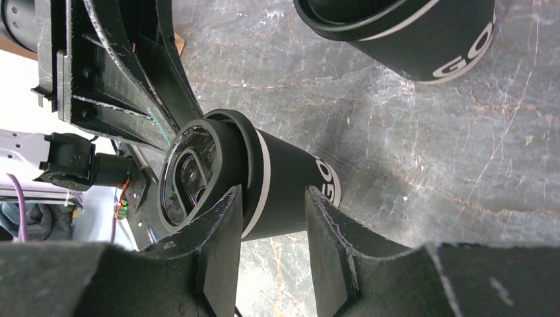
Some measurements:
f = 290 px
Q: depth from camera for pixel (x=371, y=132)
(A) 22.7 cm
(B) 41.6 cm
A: A
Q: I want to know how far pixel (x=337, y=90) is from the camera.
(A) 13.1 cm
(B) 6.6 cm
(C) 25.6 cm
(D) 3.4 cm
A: C
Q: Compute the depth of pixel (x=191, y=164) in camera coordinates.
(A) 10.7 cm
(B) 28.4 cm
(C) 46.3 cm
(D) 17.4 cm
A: D
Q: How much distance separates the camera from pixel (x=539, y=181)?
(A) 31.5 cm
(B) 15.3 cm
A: B
